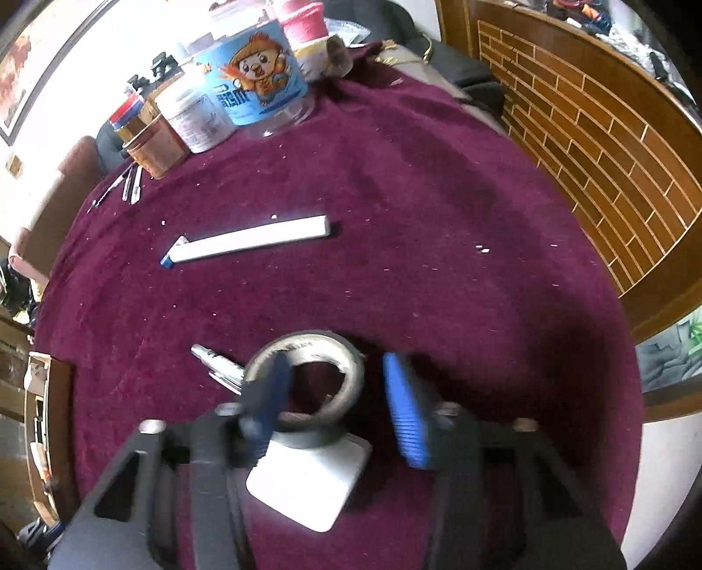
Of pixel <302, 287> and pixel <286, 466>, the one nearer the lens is pixel <286, 466>.
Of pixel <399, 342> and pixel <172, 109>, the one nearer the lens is pixel <399, 342>.
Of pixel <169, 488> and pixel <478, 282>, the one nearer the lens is pixel <169, 488>.
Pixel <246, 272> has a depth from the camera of 0.184 metres.
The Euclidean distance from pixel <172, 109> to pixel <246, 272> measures 0.253 metres.
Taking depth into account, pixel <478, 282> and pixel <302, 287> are 0.104 metres apart.
